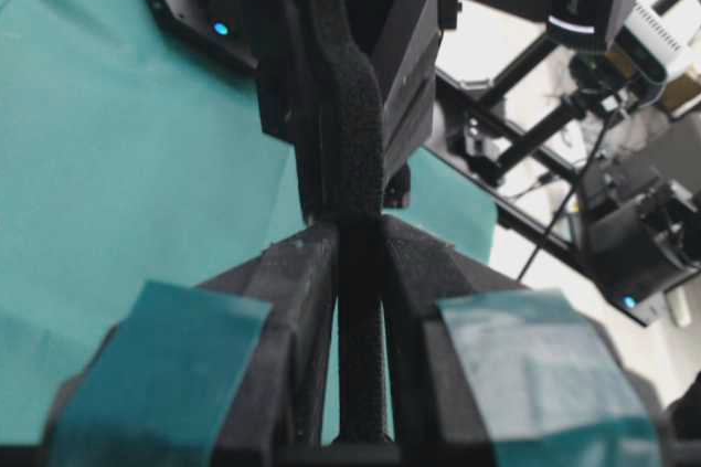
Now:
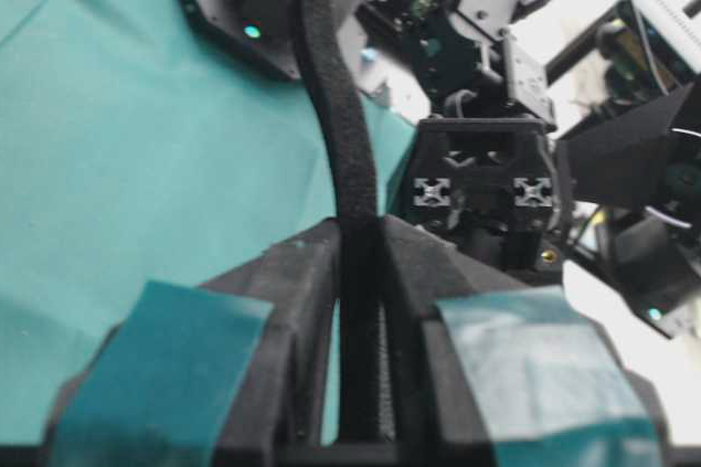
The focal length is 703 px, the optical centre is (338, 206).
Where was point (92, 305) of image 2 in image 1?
[62, 306]
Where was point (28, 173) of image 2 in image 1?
out of view
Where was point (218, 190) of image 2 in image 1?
[187, 188]
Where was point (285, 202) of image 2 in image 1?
[255, 199]
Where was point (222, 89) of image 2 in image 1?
[190, 88]
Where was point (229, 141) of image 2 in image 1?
[198, 139]
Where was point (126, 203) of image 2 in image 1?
[95, 203]
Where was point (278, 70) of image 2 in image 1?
[247, 66]
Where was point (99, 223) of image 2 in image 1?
[68, 224]
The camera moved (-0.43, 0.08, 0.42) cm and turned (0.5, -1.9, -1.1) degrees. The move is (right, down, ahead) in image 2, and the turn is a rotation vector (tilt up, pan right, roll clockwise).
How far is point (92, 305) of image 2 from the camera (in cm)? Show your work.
Match in image 1: (62, 306)
Lens distortion: small
With the camera's turn undone = (62, 306) rotated by (-0.5, 1.9, 1.1) degrees = (86, 306)
Parallax in x = 86 - 92 = -6 px, too small to triangulate
Depth ~ 37.5 cm
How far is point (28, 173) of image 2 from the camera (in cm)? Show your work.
Match in image 1: out of view, so can't triangulate
Depth ~ 40.0 cm
